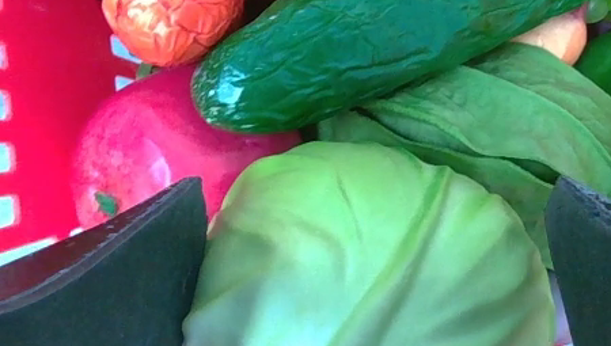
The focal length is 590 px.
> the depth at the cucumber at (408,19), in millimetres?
I'd estimate 177 mm.
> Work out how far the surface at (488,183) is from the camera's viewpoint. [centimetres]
18.2 cm, roughly.
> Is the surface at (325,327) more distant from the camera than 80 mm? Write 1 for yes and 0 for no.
1
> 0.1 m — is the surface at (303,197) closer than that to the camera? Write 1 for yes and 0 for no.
0
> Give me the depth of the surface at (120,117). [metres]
0.189 m, roughly.
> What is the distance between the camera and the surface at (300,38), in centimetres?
I'd say 17.2 cm.
